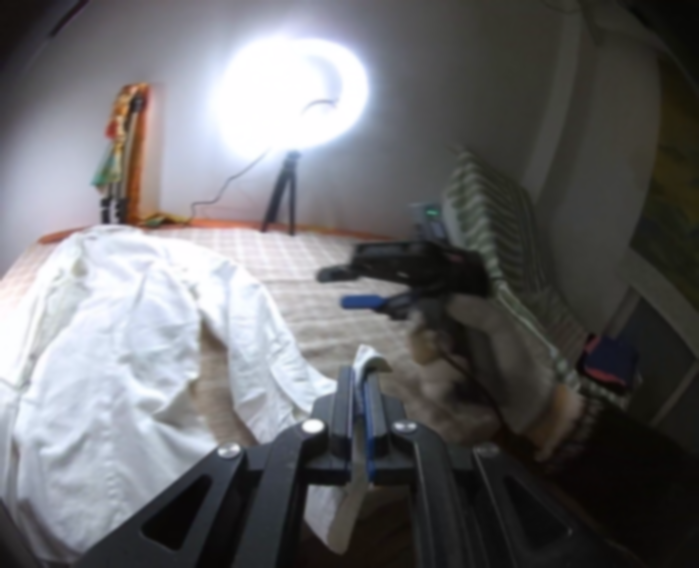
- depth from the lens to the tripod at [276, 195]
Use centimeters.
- 54.5 cm.
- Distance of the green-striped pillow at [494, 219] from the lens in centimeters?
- 73.9 cm.
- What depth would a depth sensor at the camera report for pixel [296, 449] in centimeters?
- 6.5 cm.
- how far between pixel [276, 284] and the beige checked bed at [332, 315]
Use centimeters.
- 10.3 cm.
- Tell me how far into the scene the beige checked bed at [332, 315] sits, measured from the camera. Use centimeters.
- 37.9 cm.
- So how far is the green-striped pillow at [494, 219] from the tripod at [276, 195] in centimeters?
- 64.9 cm.
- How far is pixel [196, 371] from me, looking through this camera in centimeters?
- 22.7 cm.
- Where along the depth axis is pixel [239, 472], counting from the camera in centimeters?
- 5.5 cm.
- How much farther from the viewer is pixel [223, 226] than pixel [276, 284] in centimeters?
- 12.5 cm.
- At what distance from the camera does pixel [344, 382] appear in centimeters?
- 10.8 cm.
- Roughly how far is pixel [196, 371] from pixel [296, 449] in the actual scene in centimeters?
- 21.5 cm.
